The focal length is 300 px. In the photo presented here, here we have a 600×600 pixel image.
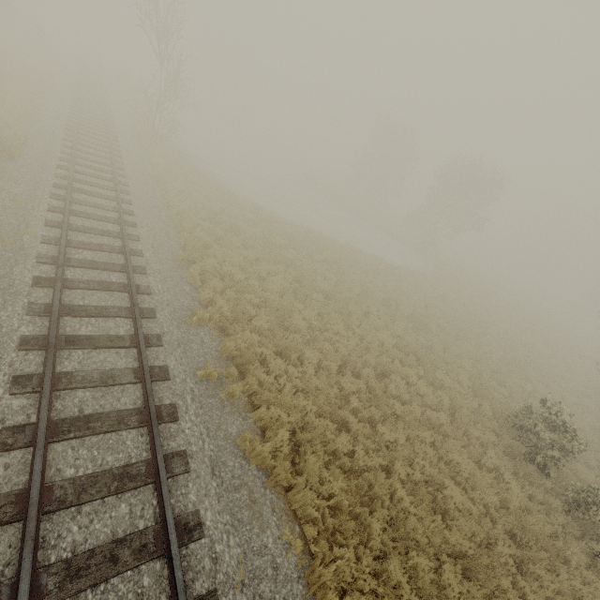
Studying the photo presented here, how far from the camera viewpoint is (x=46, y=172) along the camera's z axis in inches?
444

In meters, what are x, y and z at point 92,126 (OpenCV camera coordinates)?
(-12.63, -10.58, 18.25)

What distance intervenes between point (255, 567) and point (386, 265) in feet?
70.8

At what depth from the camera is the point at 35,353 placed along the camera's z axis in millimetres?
5617

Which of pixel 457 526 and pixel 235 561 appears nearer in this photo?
pixel 235 561

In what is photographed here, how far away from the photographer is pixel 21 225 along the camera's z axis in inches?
333

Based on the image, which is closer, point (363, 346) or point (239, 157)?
point (363, 346)

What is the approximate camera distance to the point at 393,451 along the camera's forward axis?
8102mm

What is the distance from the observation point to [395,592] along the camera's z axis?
542 centimetres

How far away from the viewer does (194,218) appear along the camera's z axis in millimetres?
14523

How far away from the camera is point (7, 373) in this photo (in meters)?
5.14

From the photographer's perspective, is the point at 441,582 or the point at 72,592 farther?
the point at 441,582

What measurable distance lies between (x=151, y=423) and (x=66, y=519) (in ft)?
5.18

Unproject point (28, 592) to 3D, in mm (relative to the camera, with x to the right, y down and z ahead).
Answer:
(-2954, 3179, 3266)

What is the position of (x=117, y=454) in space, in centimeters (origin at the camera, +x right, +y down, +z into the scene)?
(-297, 251, 489)

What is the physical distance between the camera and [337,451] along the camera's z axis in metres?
7.57

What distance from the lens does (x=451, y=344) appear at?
16219mm

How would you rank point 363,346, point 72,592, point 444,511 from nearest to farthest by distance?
point 72,592, point 444,511, point 363,346

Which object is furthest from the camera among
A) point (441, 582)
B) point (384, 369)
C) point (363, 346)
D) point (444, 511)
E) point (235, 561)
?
point (363, 346)
